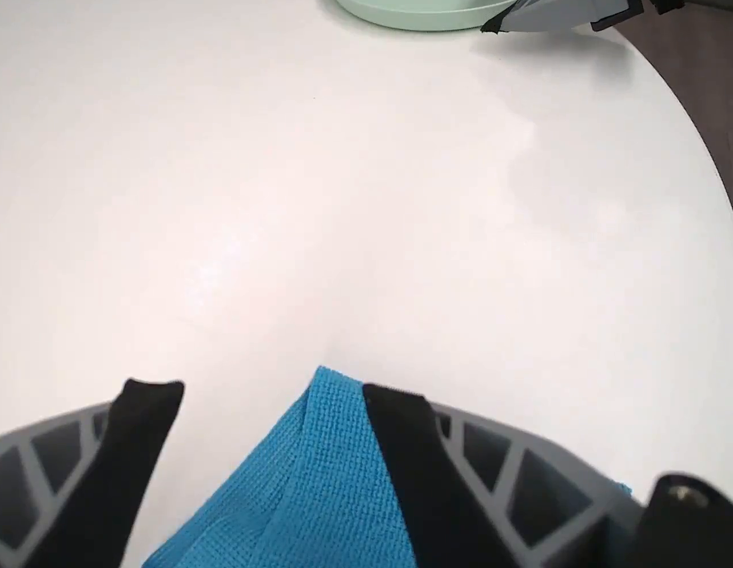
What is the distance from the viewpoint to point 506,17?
1.191 ft

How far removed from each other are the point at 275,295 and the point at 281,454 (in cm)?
8.0

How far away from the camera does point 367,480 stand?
0.205 metres

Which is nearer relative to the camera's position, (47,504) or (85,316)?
(47,504)

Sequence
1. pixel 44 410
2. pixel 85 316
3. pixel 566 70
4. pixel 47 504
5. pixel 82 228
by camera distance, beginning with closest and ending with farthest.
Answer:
1. pixel 47 504
2. pixel 44 410
3. pixel 85 316
4. pixel 82 228
5. pixel 566 70

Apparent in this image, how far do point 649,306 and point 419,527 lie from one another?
0.202m

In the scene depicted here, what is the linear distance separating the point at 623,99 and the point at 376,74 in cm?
15.5

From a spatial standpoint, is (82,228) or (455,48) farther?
(455,48)

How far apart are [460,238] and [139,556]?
0.660ft

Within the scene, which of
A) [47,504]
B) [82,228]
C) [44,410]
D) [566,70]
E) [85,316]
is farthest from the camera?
[566,70]

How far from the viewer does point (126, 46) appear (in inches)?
16.60

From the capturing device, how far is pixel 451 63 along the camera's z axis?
1.226 feet

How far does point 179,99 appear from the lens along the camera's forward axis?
0.369 meters

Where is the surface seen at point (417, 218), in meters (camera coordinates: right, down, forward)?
(0.028, -0.033, 0.292)

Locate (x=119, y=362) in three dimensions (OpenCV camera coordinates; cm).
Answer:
(-11.3, 3.8, 24.6)

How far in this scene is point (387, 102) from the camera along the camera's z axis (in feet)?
1.157

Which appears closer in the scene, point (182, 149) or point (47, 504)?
point (47, 504)

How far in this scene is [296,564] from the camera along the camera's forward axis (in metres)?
0.177

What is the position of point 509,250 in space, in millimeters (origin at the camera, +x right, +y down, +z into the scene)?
(70, -16, 278)

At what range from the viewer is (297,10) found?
1.423 ft

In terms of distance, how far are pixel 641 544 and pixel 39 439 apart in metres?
0.091

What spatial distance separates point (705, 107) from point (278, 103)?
1.555 meters

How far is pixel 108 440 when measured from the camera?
0.091 meters
